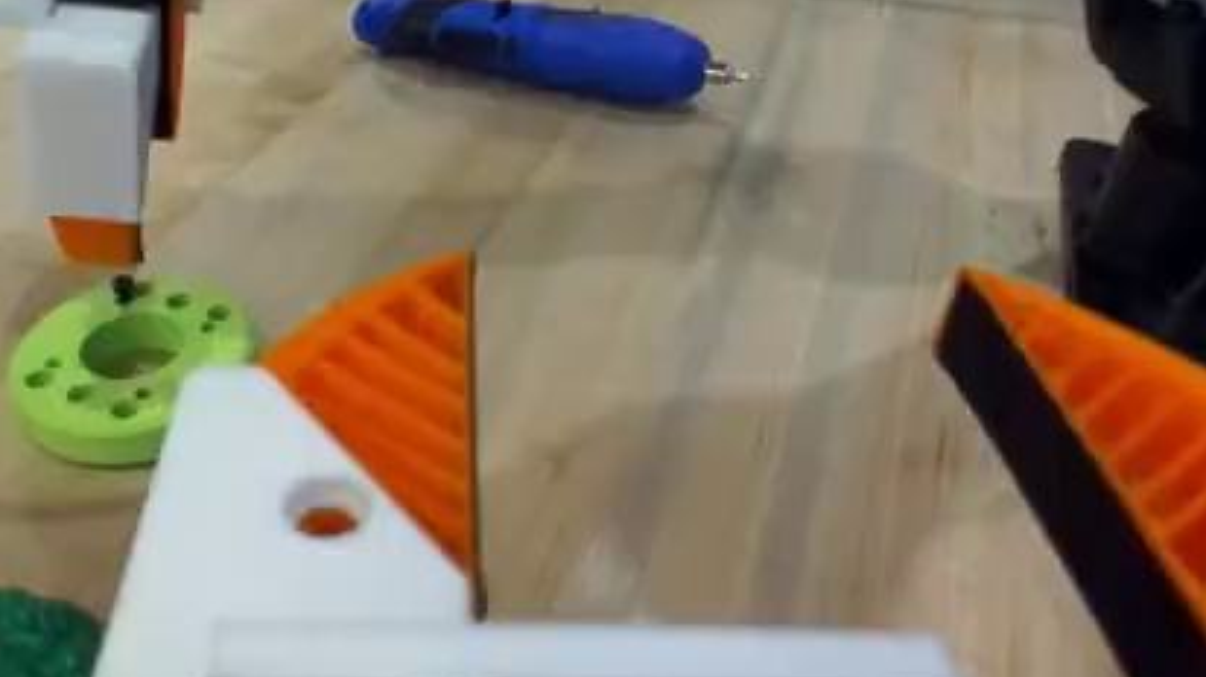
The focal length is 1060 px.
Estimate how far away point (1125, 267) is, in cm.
44.1
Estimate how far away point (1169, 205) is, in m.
0.41
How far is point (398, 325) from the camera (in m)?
0.17
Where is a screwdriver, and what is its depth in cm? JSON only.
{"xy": [538, 42], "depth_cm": 58.4}
